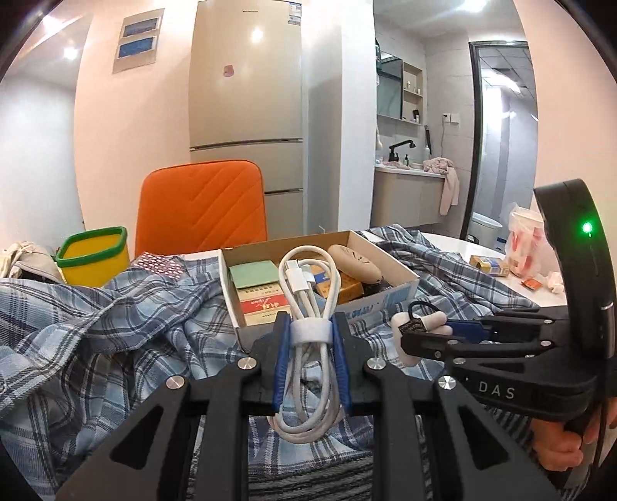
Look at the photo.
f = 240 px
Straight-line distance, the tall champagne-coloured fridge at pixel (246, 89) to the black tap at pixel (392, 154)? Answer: The distance is about 132.6 centimetres.
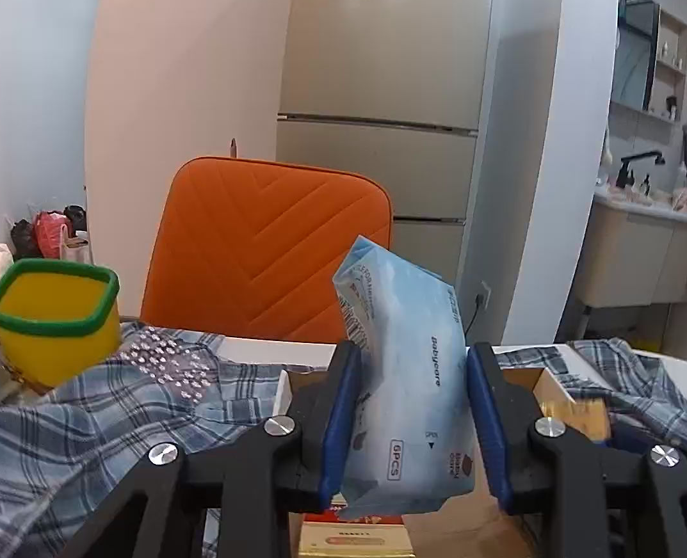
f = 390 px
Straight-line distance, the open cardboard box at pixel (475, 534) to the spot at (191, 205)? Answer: The distance is about 50.1 centimetres.
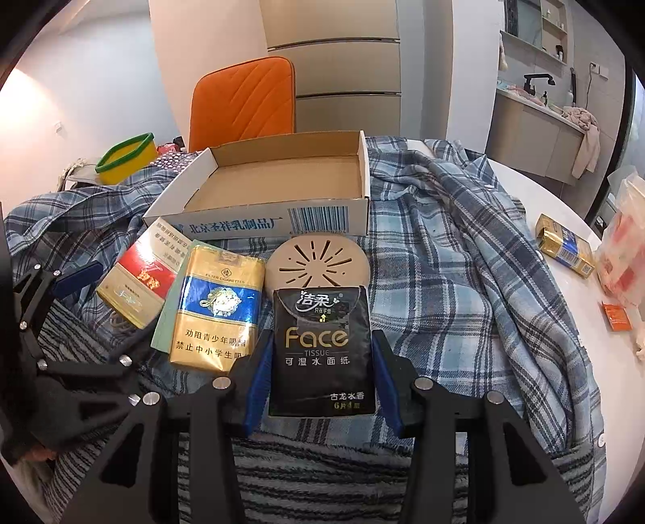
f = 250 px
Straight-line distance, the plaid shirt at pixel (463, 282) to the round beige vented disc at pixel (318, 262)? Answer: The distance is about 11.8 centimetres.
